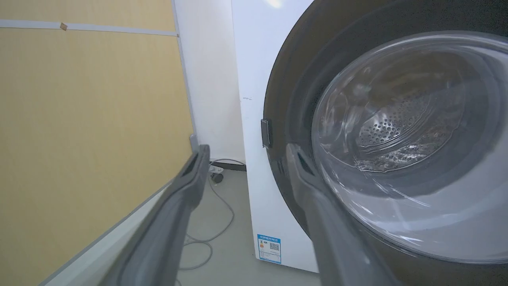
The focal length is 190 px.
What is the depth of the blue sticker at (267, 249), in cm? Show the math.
Real size ≈ 6.8 cm
Edge pixels: (258, 249), (280, 249)
Size in the image = 280 - 258 = 22 px
Distance from the camera = focal length · real size / size in the image = 190 · 6.8 / 22 = 58.7 cm
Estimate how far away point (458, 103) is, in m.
0.324
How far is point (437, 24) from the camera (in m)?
0.258
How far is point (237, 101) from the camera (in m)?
0.997
